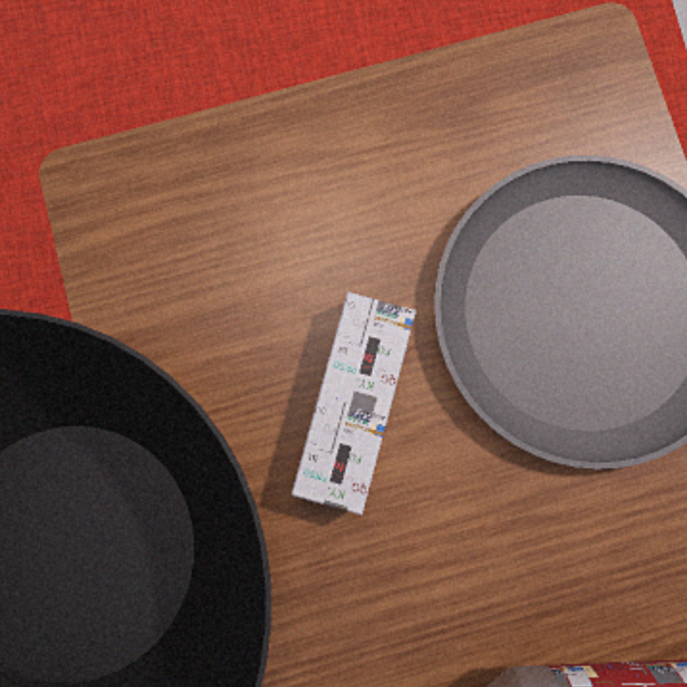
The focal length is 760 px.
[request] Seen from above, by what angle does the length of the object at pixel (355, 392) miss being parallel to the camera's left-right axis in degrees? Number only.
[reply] 75
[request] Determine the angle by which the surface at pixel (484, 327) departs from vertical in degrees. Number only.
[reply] 90
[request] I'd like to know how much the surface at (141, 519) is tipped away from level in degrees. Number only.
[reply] 0
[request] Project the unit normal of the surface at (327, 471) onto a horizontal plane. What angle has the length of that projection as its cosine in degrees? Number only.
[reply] 90
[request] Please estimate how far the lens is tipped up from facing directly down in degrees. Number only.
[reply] 4
